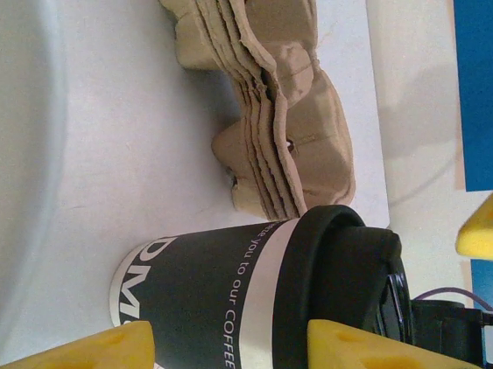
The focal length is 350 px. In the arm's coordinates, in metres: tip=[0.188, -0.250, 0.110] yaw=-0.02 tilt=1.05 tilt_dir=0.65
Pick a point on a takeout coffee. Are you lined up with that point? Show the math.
Takeout coffee: pixel (223, 297)
Spot straight below the gripper: (52, 306)
Gap right in the picture ≈ 0.019 m
Gap up in the picture ≈ 0.007 m
Picture right, in the arm's axes = (cos(yaw), sin(yaw)) = (cos(-0.02), sin(-0.02)) = (1.000, -0.020)
Picture up, in the arm's axes = (-sin(yaw), cos(yaw)) = (0.020, 1.000)
Move = gap right × picture right + gap up × picture up = 0.019 × (1.000, -0.020) + 0.007 × (0.020, 1.000) = (0.019, 0.007) m
Goal = tip + move = (0.188, -0.250) + (0.019, 0.007) = (0.207, -0.243) m
Length of the move = √(0.019² + 0.007²) = 0.02025 m
Lined up (within 0.02 m)? 0.02025 ≥ 0.02, so no
